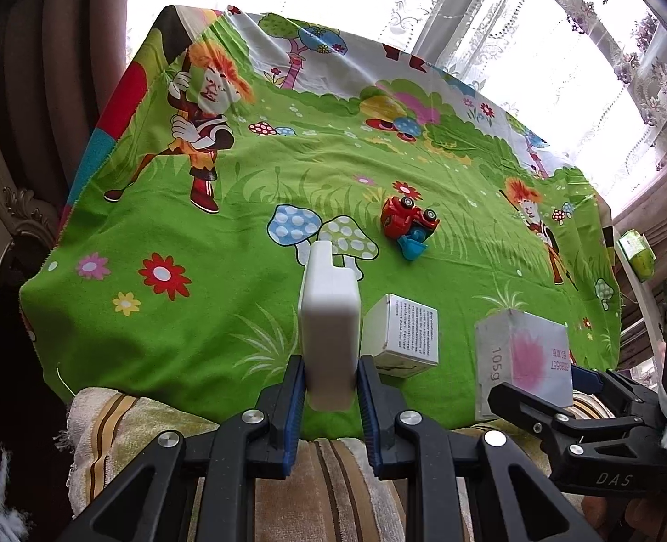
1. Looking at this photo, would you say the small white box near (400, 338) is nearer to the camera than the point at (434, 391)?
Yes.
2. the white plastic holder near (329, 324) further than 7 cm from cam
Yes.
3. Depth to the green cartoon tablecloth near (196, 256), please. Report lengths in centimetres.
18
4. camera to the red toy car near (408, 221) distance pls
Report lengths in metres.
0.26
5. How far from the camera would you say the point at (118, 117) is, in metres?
0.16
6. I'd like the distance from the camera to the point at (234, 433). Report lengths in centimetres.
7
